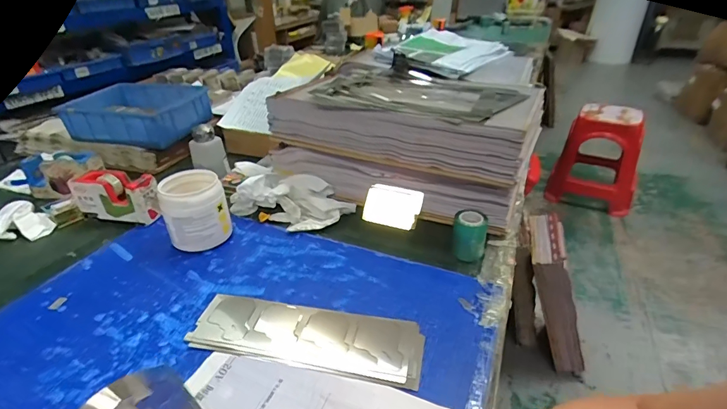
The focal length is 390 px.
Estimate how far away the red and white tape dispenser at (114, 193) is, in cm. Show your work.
Edge pixels: (69, 189), (158, 199)
Actual span ≈ 16.1 cm
Apparent span = √((158 - 69)² + (199 - 189)²) = 90 px
Distance = focal length × actual span / apparent span = 390 × 16.1 / 90 = 69.8 cm
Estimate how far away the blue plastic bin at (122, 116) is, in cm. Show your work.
Edge pixels: (55, 113), (212, 113)
Actual span ≈ 37.0 cm
Apparent span = 212 - 55 = 157 px
Distance = focal length × actual span / apparent span = 390 × 37.0 / 157 = 91.9 cm
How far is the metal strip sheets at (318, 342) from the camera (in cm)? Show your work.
Edge pixels: (199, 316), (422, 360)
Actual span ≈ 27.9 cm
Apparent span = √((422 - 199)² + (360 - 316)²) = 227 px
Distance = focal length × actual span / apparent span = 390 × 27.9 / 227 = 47.9 cm
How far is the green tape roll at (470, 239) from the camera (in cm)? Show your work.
Edge pixels: (472, 209), (465, 262)
Actual span ≈ 8.1 cm
Apparent span = √((472 - 465)² + (262 - 209)²) = 53 px
Distance = focal length × actual span / apparent span = 390 × 8.1 / 53 = 59.6 cm
